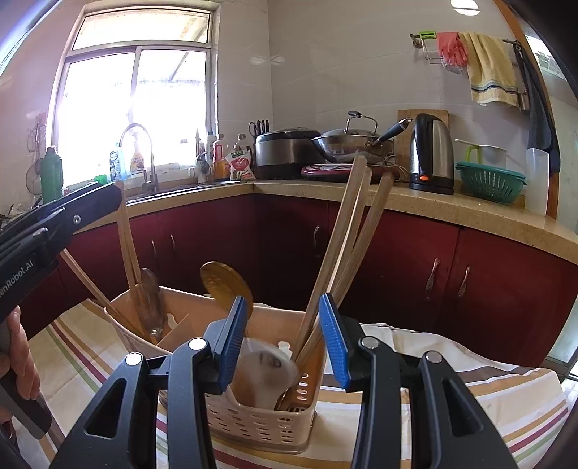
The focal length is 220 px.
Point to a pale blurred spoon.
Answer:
(267, 372)

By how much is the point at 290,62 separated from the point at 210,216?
50.91 inches

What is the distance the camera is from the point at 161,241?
25.32 inches

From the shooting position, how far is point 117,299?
0.159m

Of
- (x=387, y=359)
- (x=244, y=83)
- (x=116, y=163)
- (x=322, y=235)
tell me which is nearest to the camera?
(x=387, y=359)

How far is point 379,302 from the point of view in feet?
1.721

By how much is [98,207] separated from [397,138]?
1.064m

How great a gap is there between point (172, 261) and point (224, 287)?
0.638m

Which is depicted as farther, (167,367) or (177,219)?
(177,219)

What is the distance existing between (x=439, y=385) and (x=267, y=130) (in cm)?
126.5

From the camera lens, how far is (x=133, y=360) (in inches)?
2.34

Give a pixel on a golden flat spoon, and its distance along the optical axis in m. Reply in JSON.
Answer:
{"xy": [220, 285], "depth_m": 0.138}

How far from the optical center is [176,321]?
18.7cm

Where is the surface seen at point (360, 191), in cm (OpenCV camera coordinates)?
(4.5, -3.2, 12.0)

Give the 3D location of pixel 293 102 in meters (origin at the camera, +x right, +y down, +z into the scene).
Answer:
(0.077, -0.973, 1.261)

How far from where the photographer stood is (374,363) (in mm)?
64

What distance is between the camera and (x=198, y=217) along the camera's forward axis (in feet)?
2.338

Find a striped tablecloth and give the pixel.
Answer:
[505, 403]

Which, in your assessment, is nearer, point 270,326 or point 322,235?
point 270,326

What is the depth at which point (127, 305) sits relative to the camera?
168mm
